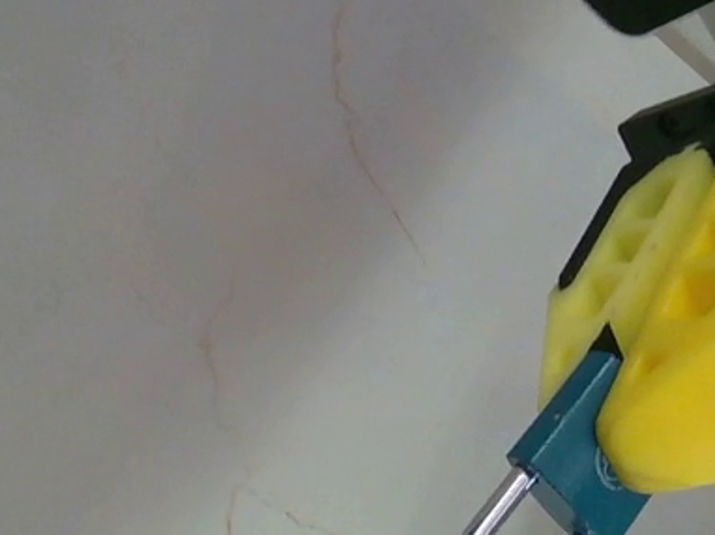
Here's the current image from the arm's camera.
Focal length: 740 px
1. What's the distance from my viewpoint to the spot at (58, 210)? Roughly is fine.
25 centimeters
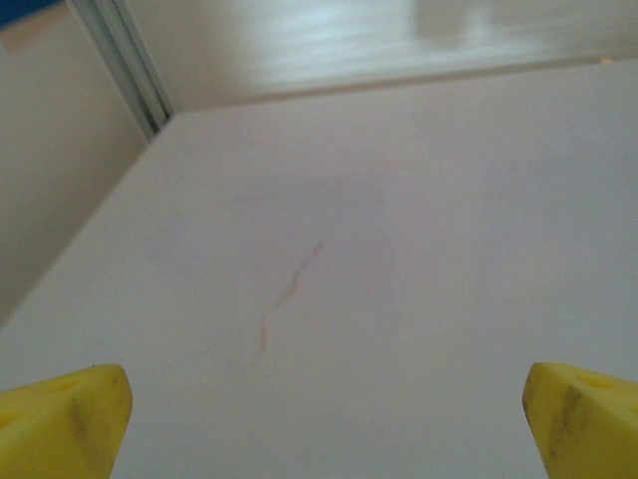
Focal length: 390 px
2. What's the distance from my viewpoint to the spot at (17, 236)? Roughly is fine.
31 centimeters
